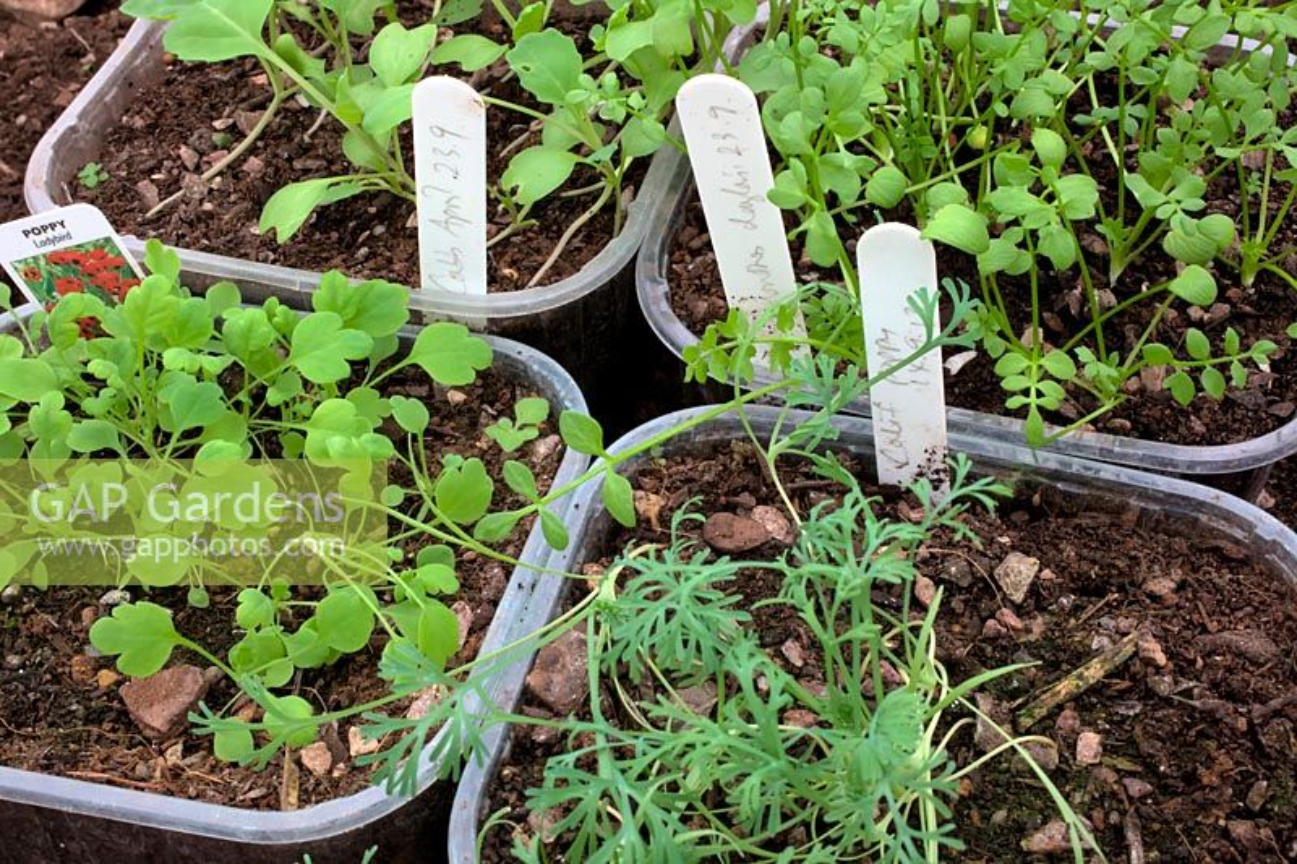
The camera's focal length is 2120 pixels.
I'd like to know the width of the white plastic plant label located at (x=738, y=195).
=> 1.6 centimeters
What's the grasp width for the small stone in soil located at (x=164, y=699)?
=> 1.7 centimeters
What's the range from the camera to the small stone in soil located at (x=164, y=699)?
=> 44.3 centimeters
